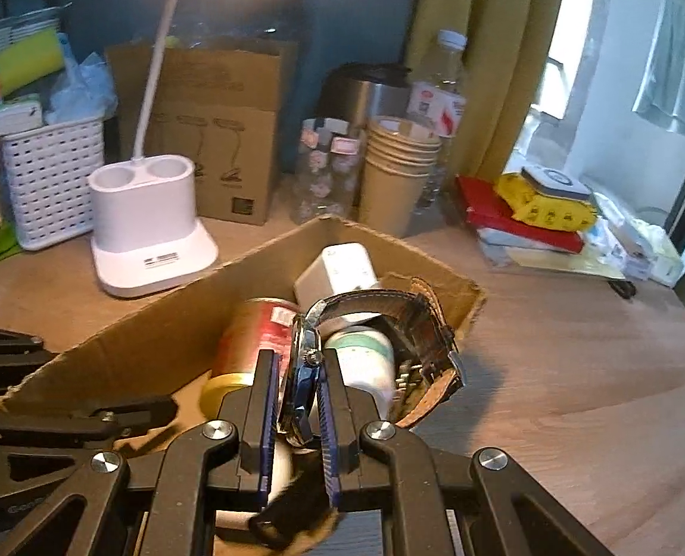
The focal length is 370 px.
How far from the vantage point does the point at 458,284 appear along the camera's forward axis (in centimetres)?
23.7

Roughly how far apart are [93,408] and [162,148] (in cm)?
26.3

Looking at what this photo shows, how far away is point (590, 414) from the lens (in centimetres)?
24.2

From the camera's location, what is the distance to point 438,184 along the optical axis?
0.43m

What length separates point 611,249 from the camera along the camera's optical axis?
444 mm

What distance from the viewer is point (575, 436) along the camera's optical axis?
0.738 feet

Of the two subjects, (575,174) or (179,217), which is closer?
(179,217)

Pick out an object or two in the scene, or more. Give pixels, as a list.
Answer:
- wristwatch (397, 326)

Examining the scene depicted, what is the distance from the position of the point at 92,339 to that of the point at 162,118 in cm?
23.7

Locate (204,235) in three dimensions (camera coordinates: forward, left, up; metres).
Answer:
(0.307, 0.121, 0.037)

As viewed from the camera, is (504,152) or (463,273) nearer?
(463,273)

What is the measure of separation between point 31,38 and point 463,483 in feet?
1.28

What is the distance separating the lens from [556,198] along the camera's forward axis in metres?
0.39

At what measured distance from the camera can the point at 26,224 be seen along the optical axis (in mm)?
230

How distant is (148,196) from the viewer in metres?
0.25

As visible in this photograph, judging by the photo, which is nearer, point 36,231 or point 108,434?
point 108,434

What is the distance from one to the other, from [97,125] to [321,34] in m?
0.25

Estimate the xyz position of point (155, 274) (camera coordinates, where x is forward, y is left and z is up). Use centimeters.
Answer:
(25.7, 14.3, 0.2)
